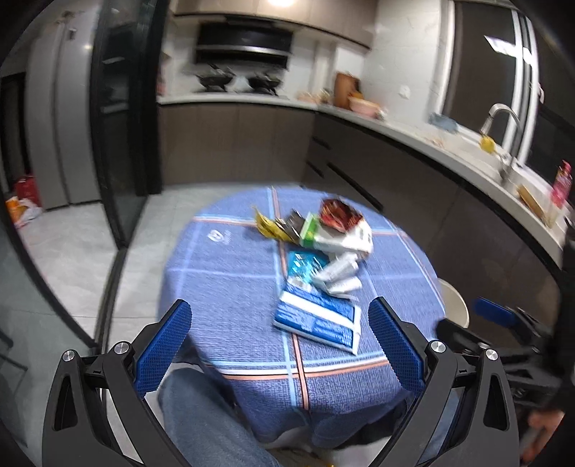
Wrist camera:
Operator: Give the pixel coordinates of the blue checked cloth. Write "skip" for anything that's not in the picture.
Robot: (223, 273)
Operator: Estimate the camera's range to the white round bin at (455, 304). Reply in plain English. Write "skip" for anything that's not in the picture.
Robot: Relative to the camera, the white round bin at (455, 304) sits at a depth of 51.4 cm.
